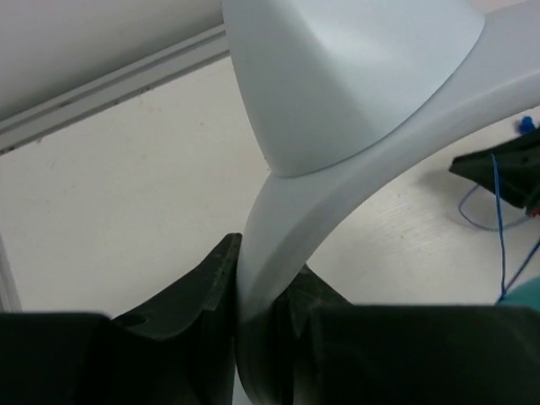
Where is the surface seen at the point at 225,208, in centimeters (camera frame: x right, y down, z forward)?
(-5.6, 0.8, 51.9)

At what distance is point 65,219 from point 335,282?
360 mm

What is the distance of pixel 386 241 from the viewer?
19.45 inches

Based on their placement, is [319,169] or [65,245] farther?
[65,245]

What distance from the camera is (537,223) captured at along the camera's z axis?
0.479m

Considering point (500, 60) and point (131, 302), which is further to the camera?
point (131, 302)

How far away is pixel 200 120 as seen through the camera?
53.8cm

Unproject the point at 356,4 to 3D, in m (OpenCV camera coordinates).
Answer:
(0.016, -0.037, 0.076)

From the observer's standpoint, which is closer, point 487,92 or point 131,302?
point 487,92

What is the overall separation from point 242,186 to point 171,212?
0.320 feet

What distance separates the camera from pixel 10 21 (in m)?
0.453

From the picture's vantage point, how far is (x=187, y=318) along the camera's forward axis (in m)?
0.074

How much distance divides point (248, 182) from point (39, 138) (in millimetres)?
307

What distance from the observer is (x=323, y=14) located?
0.075m

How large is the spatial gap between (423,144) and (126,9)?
1.731 ft

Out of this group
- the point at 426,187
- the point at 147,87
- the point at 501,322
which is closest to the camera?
the point at 501,322

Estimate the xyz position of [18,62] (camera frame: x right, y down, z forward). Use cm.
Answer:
(-31.9, -17.8, 51.4)

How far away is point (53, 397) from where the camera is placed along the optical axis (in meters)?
0.031

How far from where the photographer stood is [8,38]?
0.473 m

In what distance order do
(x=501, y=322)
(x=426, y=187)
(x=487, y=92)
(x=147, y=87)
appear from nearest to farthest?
(x=501, y=322), (x=487, y=92), (x=426, y=187), (x=147, y=87)

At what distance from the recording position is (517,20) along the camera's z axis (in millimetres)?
75

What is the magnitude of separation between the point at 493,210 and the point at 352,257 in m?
0.179
